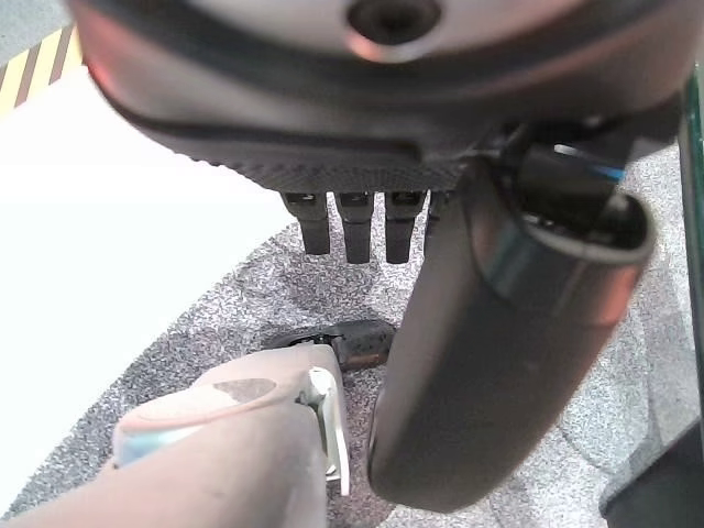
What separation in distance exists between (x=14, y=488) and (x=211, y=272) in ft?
1.226

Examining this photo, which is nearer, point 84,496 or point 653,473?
point 84,496

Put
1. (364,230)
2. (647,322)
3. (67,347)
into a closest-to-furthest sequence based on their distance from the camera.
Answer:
(364,230), (67,347), (647,322)

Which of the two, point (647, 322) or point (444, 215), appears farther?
point (647, 322)

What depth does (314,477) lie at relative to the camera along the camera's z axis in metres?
0.154

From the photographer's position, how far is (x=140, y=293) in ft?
1.541

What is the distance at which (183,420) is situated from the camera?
16.0 cm

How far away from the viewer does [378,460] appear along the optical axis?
0.299 ft

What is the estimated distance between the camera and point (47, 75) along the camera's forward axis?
0.490m

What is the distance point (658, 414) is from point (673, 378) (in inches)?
2.55

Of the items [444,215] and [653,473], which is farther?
[653,473]

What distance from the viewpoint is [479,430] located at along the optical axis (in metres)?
0.074

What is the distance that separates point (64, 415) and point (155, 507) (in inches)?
20.07

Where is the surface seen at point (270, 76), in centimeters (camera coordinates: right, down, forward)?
(-1.5, -2.9, 4.8)

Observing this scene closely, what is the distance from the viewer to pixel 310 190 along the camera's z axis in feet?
0.284

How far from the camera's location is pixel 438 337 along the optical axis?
0.067 meters

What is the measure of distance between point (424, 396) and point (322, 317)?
1.392 ft

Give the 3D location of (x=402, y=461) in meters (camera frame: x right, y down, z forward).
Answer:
(0.008, 0.046, 0.085)

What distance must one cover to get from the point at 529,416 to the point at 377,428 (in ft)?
0.128

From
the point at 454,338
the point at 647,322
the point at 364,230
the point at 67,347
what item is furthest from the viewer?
the point at 647,322

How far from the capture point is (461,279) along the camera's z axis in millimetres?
61

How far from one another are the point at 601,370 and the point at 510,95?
620 mm

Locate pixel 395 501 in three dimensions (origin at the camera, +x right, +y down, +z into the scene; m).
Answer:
(0.007, 0.064, 0.097)
